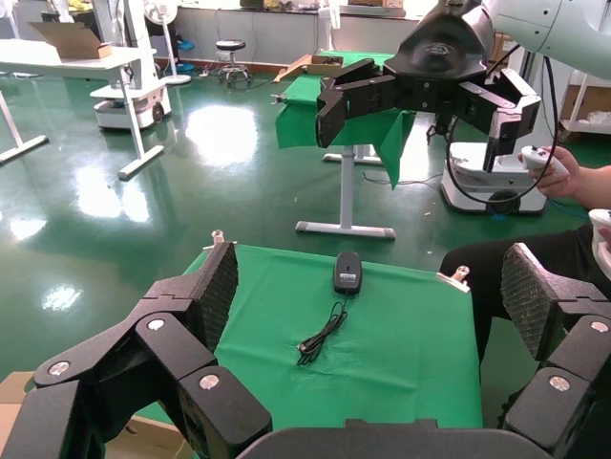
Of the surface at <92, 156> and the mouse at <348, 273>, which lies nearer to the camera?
the mouse at <348, 273>
